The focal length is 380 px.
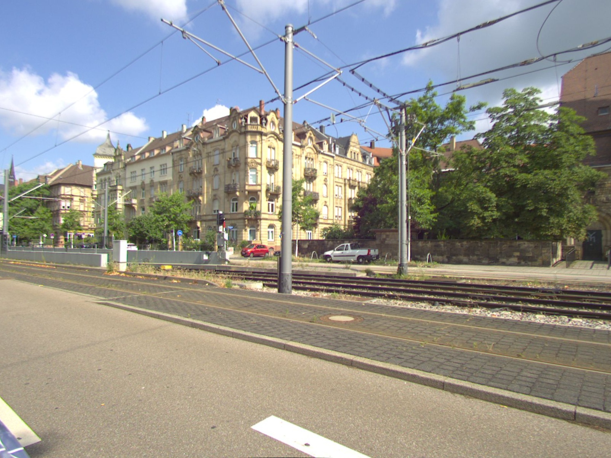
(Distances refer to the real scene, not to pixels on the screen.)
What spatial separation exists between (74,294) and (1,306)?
68.6 inches

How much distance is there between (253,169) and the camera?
50683 millimetres

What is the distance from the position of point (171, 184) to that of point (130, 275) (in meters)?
50.4

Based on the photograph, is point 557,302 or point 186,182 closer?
point 557,302

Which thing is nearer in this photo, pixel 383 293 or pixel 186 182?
pixel 383 293

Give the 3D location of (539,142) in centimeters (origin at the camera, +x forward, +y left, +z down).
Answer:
(2669, -1587, -574)

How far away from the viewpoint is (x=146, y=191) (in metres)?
67.2

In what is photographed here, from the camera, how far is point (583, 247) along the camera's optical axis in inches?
1169

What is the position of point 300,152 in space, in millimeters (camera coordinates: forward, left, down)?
(58530, 851, -11402)

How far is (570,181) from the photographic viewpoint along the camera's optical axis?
2394 cm

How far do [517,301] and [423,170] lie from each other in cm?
1951

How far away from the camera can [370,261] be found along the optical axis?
29222 millimetres

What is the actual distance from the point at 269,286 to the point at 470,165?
1974cm

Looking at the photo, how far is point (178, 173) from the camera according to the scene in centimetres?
6118

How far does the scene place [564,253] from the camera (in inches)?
1178

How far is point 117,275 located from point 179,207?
3095 centimetres

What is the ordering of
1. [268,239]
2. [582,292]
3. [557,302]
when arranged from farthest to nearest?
1. [268,239]
2. [582,292]
3. [557,302]

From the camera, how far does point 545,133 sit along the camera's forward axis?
2624cm

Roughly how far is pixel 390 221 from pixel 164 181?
44.3 meters

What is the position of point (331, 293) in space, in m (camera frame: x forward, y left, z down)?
(11.99, -0.79, 1.96)

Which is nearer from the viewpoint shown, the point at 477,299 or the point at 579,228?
the point at 477,299

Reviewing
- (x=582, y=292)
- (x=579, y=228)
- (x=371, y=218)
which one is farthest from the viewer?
(x=371, y=218)

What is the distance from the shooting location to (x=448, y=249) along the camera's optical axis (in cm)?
2876
